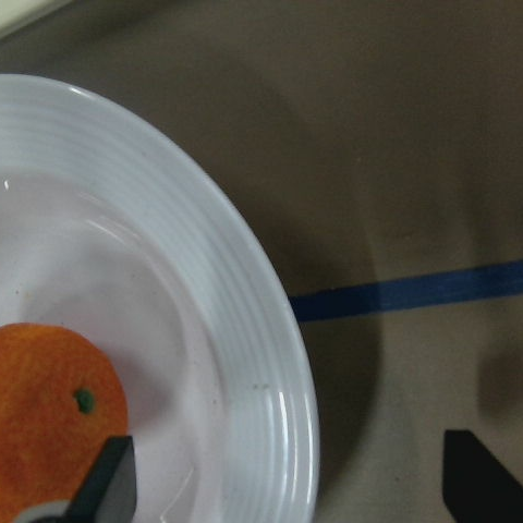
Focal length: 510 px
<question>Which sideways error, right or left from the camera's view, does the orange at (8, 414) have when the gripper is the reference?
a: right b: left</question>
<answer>b: left</answer>
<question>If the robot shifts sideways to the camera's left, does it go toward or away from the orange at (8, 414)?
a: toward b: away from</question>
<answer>a: toward</answer>
